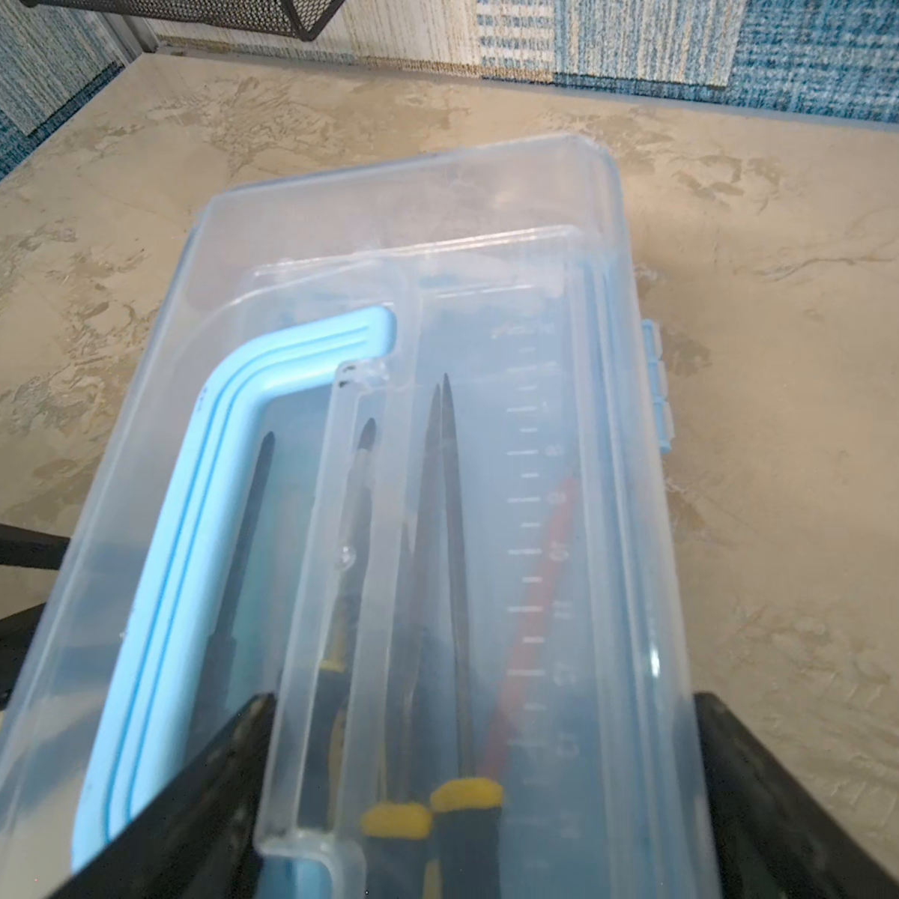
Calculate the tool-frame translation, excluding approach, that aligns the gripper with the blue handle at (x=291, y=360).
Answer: 0.049 m left, 0.045 m up
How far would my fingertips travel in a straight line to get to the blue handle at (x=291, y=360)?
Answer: 0.096 m
